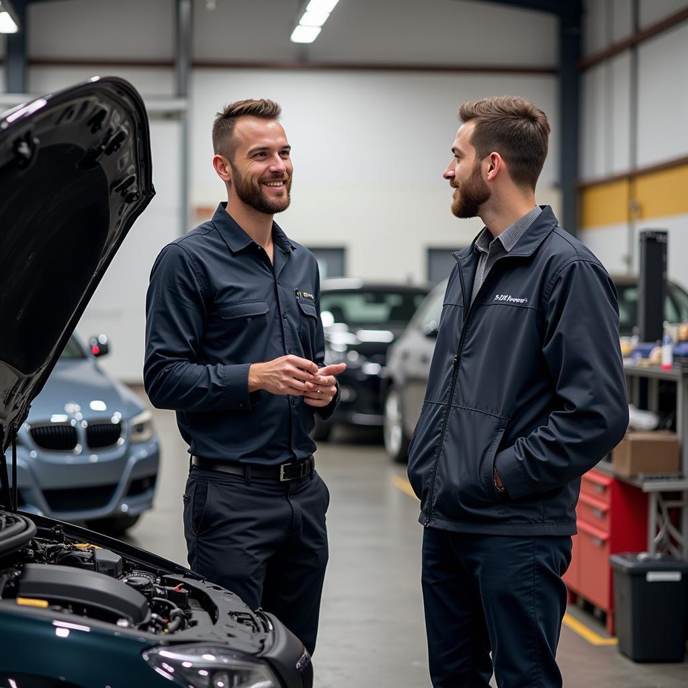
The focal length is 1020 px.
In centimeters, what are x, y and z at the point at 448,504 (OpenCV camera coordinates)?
(24, 37, 236)

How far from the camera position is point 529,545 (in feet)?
7.57

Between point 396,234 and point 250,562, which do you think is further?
point 396,234

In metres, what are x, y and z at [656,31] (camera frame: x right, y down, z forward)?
(4.41, -4.41, 14.30)

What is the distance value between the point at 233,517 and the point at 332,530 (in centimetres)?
392

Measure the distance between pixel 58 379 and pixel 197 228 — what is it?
3252 mm

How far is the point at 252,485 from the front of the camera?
259 centimetres

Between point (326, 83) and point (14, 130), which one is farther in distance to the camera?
point (326, 83)

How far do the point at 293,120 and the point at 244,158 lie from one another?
14.7m

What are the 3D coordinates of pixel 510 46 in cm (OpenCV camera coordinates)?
(285, -508, 1730)

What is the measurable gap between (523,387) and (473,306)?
245 mm

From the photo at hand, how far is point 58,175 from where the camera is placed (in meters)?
1.93

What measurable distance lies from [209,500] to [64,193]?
3.03ft

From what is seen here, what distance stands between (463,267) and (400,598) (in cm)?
277

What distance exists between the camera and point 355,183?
56.5ft

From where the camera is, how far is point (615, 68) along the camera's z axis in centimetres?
1588

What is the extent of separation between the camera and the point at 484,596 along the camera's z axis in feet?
7.66

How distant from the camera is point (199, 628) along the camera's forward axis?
192 cm

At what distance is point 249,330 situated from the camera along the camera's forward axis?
2658mm

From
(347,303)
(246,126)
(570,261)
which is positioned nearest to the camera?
(570,261)

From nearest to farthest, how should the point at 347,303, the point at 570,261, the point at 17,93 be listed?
the point at 570,261 → the point at 347,303 → the point at 17,93

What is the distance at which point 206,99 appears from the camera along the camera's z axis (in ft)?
55.5

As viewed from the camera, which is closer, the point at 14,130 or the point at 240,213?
the point at 14,130
